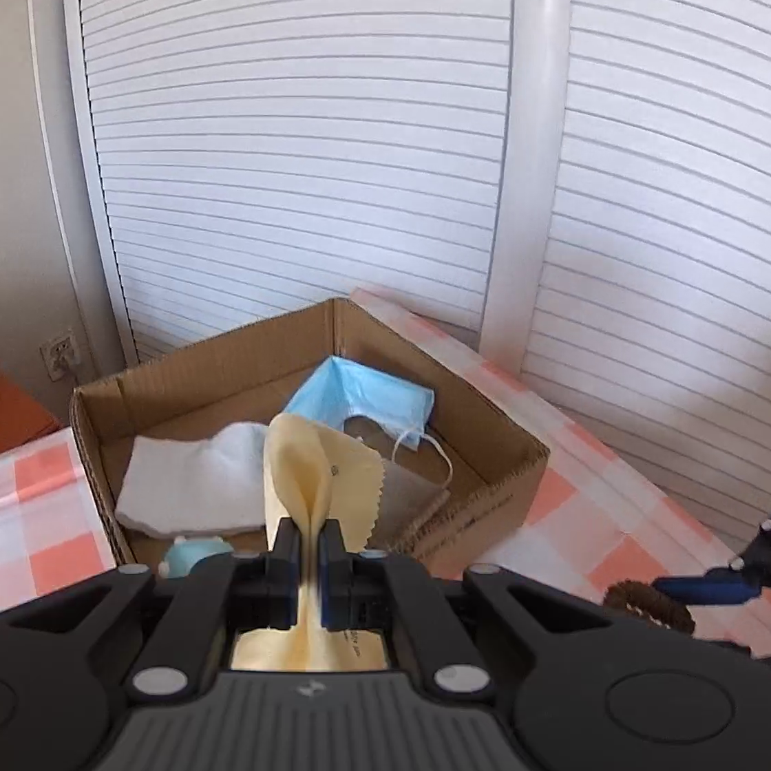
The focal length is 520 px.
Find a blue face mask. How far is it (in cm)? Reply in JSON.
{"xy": [345, 389], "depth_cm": 40.6}
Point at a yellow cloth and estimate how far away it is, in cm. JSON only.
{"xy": [318, 473], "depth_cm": 14.4}
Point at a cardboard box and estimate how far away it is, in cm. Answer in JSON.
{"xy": [234, 376], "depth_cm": 44.3}
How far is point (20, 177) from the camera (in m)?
0.740
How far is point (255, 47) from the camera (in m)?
0.507
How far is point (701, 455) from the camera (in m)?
0.423
